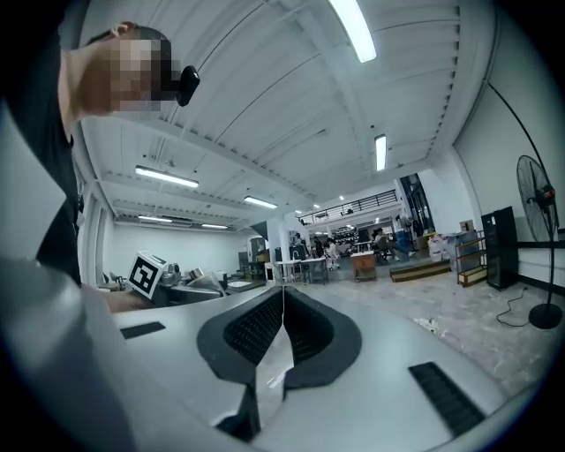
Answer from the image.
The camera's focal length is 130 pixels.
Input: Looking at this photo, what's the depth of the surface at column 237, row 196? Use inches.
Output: Around 156.9 in.
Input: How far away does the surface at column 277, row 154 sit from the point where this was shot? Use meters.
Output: Around 2.399 m.
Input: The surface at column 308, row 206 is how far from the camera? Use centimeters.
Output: Around 515.6 cm.
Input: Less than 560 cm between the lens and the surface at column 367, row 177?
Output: Yes.
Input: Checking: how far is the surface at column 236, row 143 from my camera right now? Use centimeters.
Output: Around 198.9 cm.
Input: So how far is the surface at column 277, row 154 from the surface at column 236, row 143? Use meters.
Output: Around 0.799 m.
